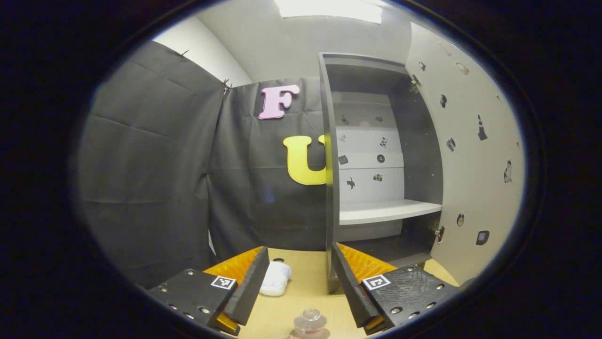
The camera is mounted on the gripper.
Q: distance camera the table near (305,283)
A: 44.7 cm.
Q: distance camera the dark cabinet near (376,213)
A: 38.2 cm.
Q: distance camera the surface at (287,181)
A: 82.6 cm.
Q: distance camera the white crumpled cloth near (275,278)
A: 37.8 cm.
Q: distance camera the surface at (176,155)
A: 63.3 cm.
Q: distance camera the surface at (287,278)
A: 41.1 cm.
